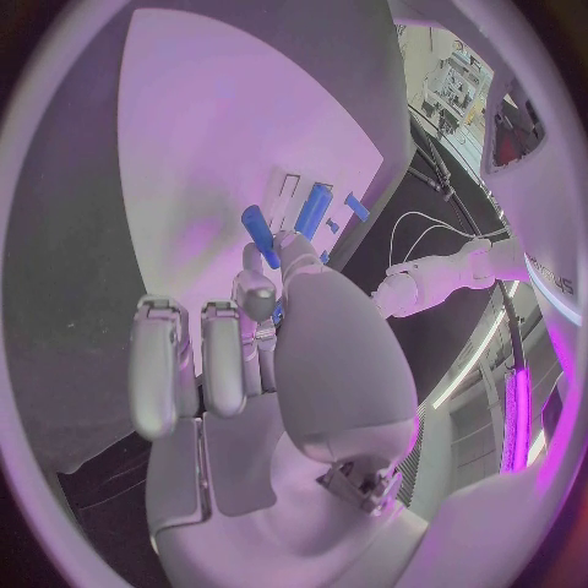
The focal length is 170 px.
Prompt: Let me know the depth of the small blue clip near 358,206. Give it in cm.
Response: 23.3 cm

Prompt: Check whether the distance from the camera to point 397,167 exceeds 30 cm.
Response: Yes

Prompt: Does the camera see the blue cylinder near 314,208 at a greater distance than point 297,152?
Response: Yes

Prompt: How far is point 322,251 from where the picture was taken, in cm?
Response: 33.6 cm

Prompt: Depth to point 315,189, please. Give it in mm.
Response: 147 mm

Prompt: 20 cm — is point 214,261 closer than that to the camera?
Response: Yes

